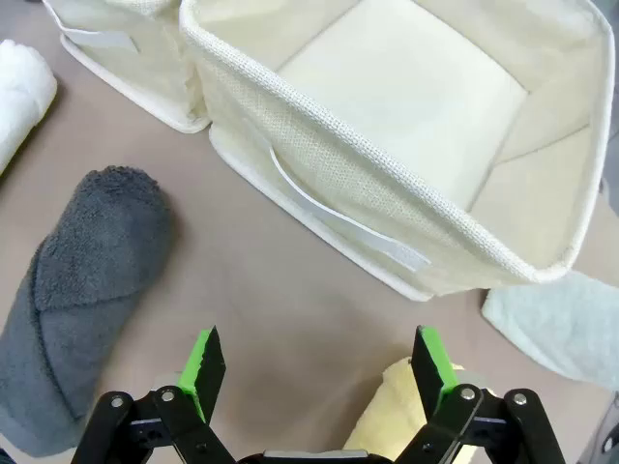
(1) In this picture, how far from the camera is point (x=345, y=162)?
A) 28 cm
B) 108 cm
C) 55 cm
D) 14 cm
Solution: D)
(2) For my depth test, please say which of point (x=470, y=399) and point (x=229, y=59) is the farther object.
A) point (x=470, y=399)
B) point (x=229, y=59)
Solution: B)
(3) Is point (x=459, y=326) less than 10 cm away from where the picture was taken?
A) Yes
B) No
Solution: B)
(4) From this vantage point, how far off is point (x=414, y=107)?
A) 29 cm
B) 15 cm
C) 21 cm
D) 40 cm
Solution: A)
